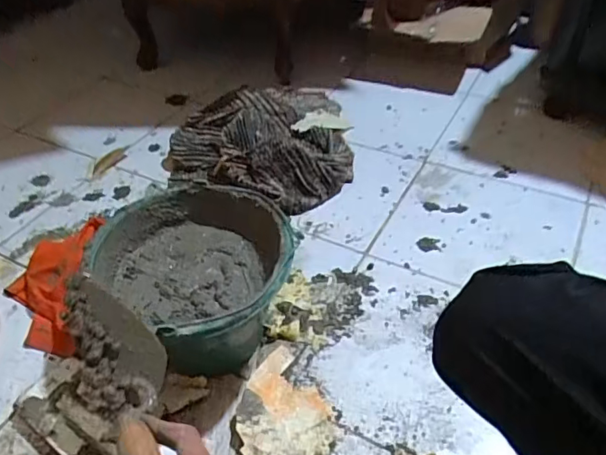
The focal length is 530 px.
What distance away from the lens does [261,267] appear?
29.53 inches

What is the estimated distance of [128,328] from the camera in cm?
50.6

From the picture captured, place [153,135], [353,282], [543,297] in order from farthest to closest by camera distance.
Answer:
[153,135] > [353,282] > [543,297]

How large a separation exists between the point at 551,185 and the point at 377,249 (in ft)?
1.279

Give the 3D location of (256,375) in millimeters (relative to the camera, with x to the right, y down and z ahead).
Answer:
(-65, 204, 736)

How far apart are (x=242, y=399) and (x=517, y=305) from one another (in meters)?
0.380

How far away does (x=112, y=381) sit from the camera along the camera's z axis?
500 mm

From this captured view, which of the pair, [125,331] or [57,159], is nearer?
[125,331]

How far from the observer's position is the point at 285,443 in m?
0.668

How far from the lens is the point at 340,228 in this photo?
967mm

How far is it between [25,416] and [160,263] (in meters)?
0.267

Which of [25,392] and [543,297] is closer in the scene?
[543,297]

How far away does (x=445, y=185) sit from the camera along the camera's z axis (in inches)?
41.80

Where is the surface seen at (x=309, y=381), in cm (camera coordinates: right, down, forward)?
(0.9, 21.2, 73.8)

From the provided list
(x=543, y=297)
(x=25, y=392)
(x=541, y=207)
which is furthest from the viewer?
(x=541, y=207)

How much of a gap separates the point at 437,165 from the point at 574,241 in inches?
11.89

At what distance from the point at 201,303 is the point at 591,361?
0.437 metres

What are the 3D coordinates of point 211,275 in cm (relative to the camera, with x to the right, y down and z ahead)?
(-12.4, 6.5, 71.7)

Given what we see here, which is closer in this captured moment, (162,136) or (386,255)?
(386,255)

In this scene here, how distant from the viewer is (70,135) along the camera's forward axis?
122.6 centimetres

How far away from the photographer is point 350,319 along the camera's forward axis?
2.698 ft

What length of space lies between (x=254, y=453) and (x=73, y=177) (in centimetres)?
73.6

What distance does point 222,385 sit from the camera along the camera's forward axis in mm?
731
